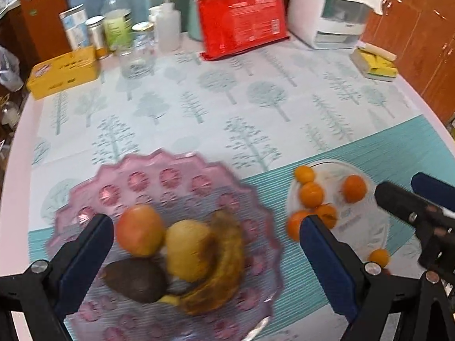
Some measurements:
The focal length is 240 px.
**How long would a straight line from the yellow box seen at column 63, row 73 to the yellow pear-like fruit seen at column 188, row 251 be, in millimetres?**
Estimated: 489 mm.

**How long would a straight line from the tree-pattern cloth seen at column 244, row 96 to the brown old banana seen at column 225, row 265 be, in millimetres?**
Estimated: 349 mm.

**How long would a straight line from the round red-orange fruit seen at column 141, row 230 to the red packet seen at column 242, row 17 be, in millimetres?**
Estimated: 518 mm.

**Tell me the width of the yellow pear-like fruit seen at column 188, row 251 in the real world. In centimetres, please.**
Approximately 5.7 cm.

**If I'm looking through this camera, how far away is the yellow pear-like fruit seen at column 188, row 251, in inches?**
Roughly 9.4 in.

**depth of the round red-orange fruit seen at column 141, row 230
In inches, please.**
It's about 10.0 in away.

